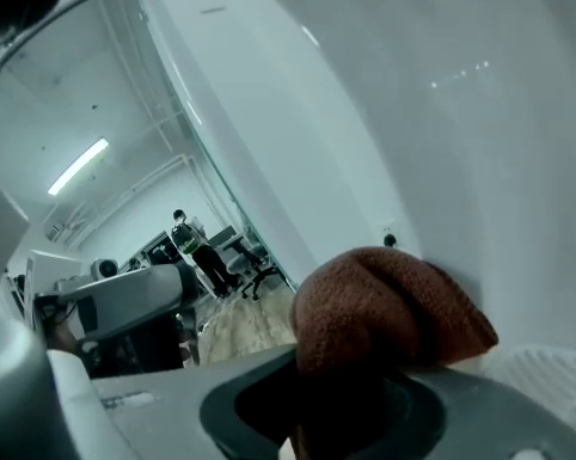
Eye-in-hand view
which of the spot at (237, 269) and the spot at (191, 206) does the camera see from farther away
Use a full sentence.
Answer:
Of the spot at (237, 269) and the spot at (191, 206), the one with the larger depth is the spot at (191, 206).
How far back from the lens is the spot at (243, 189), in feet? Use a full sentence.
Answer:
The scene depth at the spot at (243, 189) is 1.6 ft.
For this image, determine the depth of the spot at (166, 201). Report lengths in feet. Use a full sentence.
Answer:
The camera is separated from the spot at (166, 201) by 12.9 ft.
